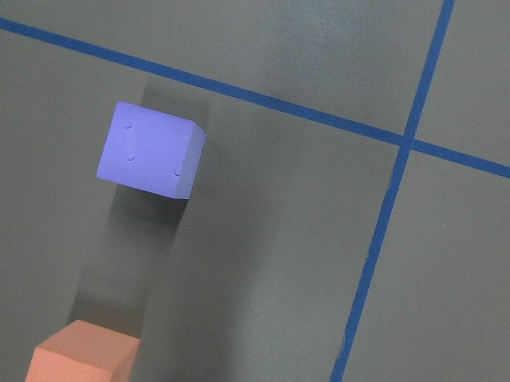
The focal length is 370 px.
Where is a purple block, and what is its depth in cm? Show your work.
Pixel: (153, 147)
Edge pixels: (107, 138), (197, 164)
Apparent size = √((197 − 107)² + (164 − 138)²) = 94 px
Real size ≈ 7.5 cm
Depth = focal length × real size ÷ apparent size = 370 × 7.5 ÷ 94 = 29.5 cm
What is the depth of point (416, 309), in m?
0.330
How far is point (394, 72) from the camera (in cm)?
33.4
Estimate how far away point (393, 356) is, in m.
0.329
